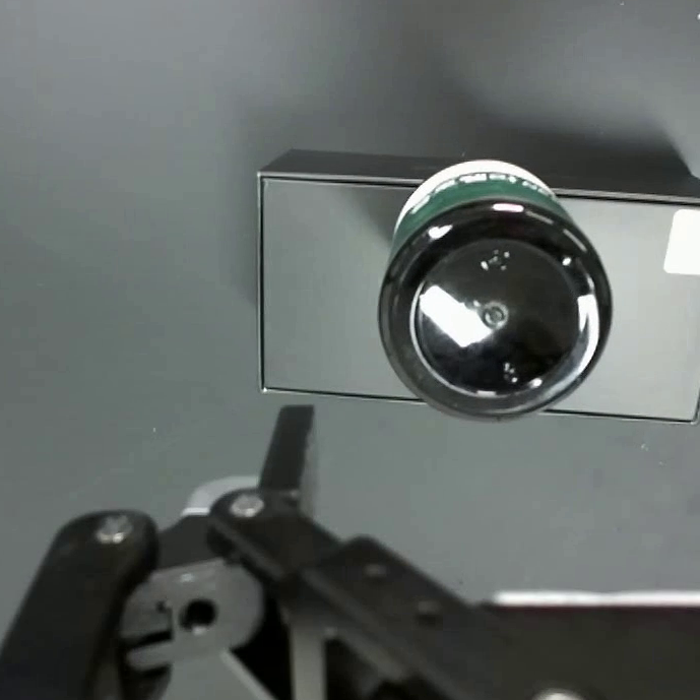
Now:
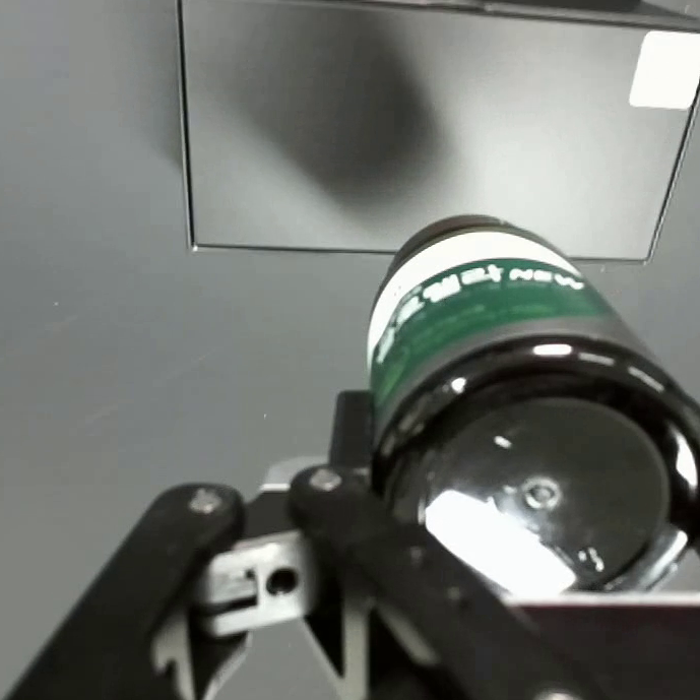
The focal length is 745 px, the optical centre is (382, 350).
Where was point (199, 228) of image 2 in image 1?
[269, 372]
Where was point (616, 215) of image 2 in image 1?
[660, 377]
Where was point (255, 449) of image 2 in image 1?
hidden
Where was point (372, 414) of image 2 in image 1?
moved
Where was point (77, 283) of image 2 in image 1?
[172, 412]
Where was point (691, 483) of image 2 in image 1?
moved
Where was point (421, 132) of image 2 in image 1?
hidden
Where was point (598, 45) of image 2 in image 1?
[631, 220]
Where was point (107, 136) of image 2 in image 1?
[207, 287]
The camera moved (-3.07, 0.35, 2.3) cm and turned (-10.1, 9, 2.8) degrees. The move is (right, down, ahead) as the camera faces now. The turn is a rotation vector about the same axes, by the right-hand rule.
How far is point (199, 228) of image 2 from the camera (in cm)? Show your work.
Same point in image 1: (269, 372)
Lens distortion: small
Without the rotation = (269, 372) rotated by (10.1, -9, -2.8) degrees = (141, 247)
Parallax in x = 141 - 199 = -58 px
Pixels from centre = 141 - 382 = -241 px
Depth = (focal length * move right - pixels from centre * move ahead) / parallax = (745 * (-3.07) - (-241) * 2.3) / (-58) = (-2287.15 - (-554.3)) / (-58) = -1732.85 / (-58) = 29.9 cm
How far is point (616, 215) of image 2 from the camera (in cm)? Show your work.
Same point in image 1: (660, 377)
Lens distortion: small
Without the rotation = (660, 377) rotated by (10.1, -9, -2.8) degrees = (533, 236)
Parallax in x = 533 - 616 = -83 px
Pixels from centre = 533 - 382 = 151 px
Depth = (focal length * move right - pixels from centre * move ahead) / parallax = (745 * (-3.07) - 151 * 2.3) / (-83) = (-2287.15 - 347.3) / (-83) = -2634.45 / (-83) = 31.7 cm
